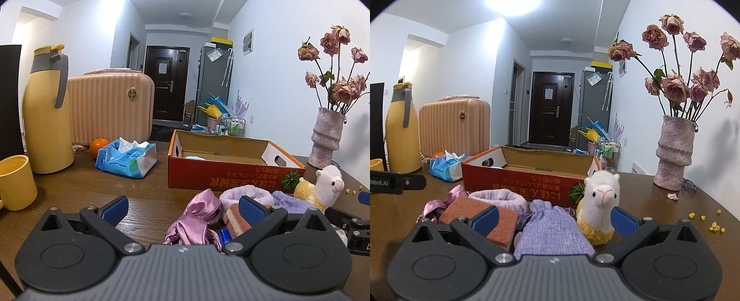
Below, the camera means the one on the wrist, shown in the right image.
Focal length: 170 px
shallower of the pink satin cloth at pixel [437, 204] and the red cardboard box at pixel [518, 183]: pink satin cloth
lens-to-white alpaca plush at pixel [601, 199] distance (meters): 0.20
the pink satin cloth at pixel [437, 204] to the purple knit pouch at pixel [552, 229] straight line (meters): 0.20
the orange sponge at pixel [503, 227] to the red cardboard box at pixel [518, 183] dist (meters): 0.16
farther from lens, the orange sponge at pixel [503, 227] or the spot at pixel [560, 150]: spot at pixel [560, 150]
the purple knit pouch at pixel [552, 229] range from camera (meters): 0.18
sensor-to-spot at pixel [611, 153] distance (meters): 1.92
